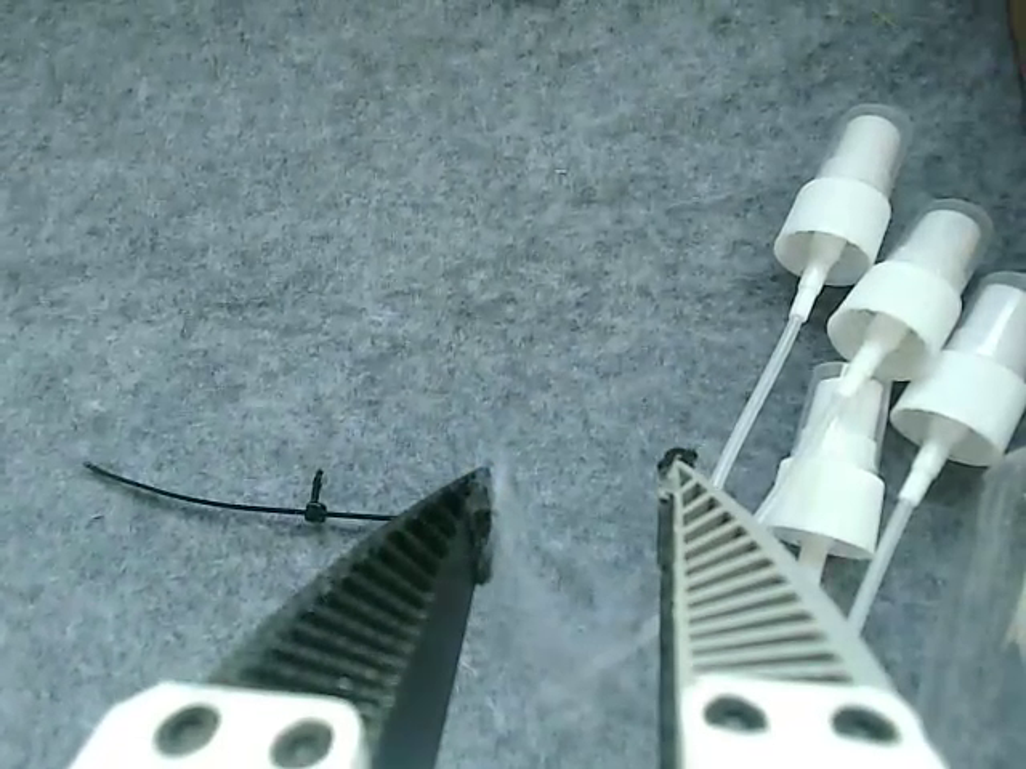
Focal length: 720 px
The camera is 18.5cm above the tabletop.
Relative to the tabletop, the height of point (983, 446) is 1.5cm.
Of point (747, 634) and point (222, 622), point (222, 622) is lower.
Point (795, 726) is 10.2cm above the tabletop.
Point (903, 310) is 2.2cm above the tabletop.
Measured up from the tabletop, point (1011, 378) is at 1.7cm.
